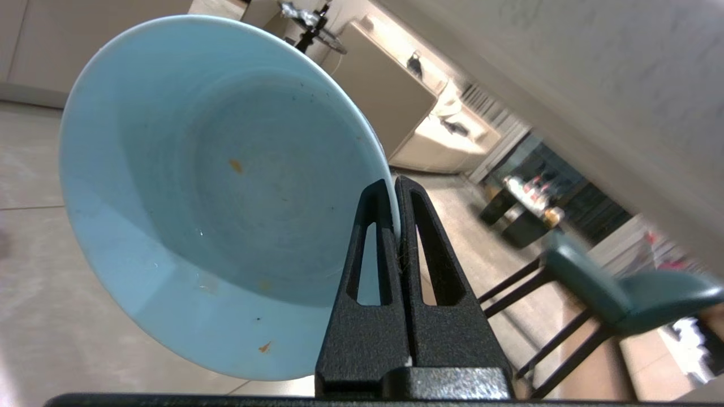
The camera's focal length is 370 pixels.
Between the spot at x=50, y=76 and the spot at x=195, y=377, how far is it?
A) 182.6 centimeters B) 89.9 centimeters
B
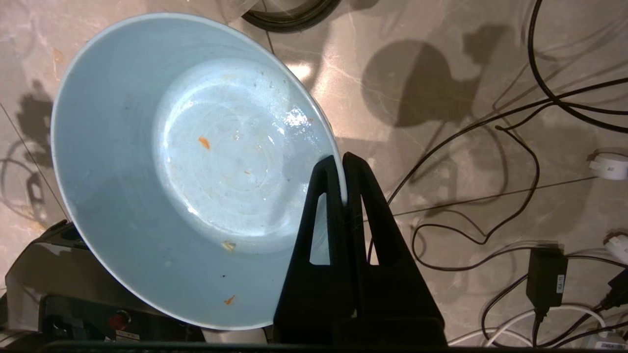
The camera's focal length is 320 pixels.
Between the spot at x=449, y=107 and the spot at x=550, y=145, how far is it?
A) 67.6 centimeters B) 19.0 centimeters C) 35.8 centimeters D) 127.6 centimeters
B
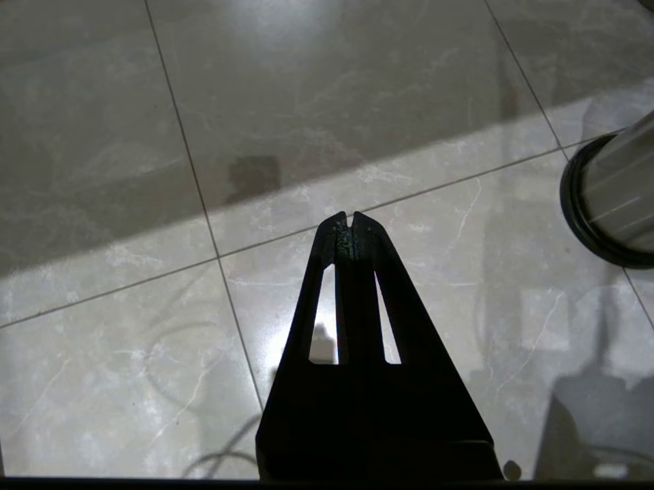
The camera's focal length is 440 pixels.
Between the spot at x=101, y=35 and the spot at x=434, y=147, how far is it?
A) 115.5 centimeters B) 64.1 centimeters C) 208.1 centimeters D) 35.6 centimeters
B
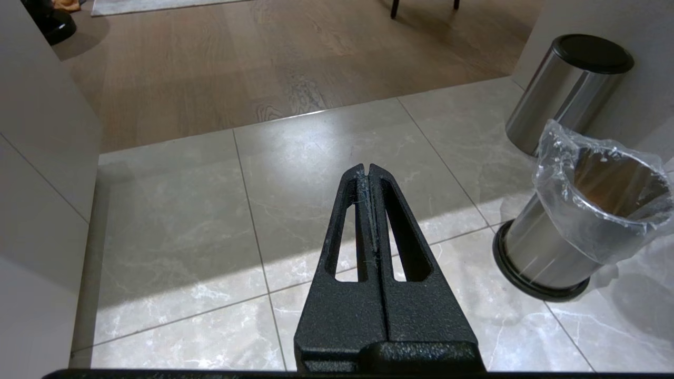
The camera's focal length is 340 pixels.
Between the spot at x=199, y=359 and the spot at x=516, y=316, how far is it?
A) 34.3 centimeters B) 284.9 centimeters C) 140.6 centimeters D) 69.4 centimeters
D
